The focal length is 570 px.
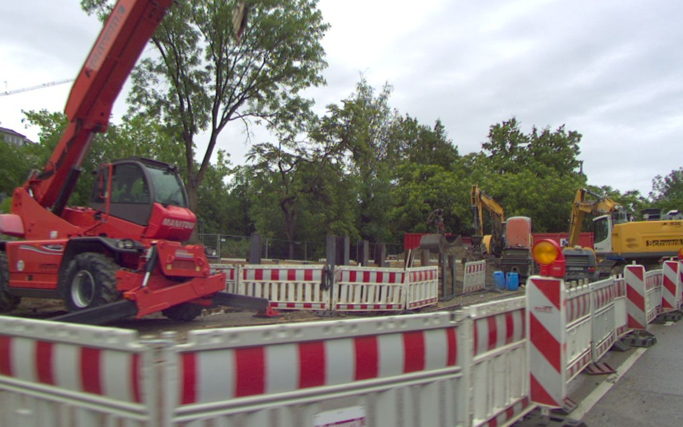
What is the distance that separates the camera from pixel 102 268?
8.53m

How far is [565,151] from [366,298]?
44.8m

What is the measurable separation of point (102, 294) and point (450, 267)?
47.1 feet

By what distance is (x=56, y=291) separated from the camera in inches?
360

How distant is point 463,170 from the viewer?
46.1m

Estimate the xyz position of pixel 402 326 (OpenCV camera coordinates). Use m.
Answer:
(1.18, 2.15, 11.39)

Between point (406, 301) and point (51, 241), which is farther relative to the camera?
point (406, 301)

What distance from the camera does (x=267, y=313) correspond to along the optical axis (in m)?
11.4

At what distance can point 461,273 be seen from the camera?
21.6 meters

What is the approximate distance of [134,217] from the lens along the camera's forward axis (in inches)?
410

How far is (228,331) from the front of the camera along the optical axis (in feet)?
30.0

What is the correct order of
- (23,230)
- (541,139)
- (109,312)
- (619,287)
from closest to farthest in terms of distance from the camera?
(109,312)
(619,287)
(23,230)
(541,139)

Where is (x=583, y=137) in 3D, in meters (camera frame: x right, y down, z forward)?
(24.13, -7.37, 62.07)

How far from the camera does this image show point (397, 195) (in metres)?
42.1

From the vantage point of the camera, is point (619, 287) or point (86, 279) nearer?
point (86, 279)

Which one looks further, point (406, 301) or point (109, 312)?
point (406, 301)

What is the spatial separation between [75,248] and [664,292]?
1264cm

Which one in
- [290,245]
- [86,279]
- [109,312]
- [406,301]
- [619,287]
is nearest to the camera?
[109,312]

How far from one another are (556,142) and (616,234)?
2876 cm

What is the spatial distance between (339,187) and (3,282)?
2480cm

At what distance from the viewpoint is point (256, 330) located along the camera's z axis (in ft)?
31.2

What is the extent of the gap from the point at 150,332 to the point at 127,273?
100 cm

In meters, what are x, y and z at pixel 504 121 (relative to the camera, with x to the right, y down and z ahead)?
(14.84, -8.12, 55.58)
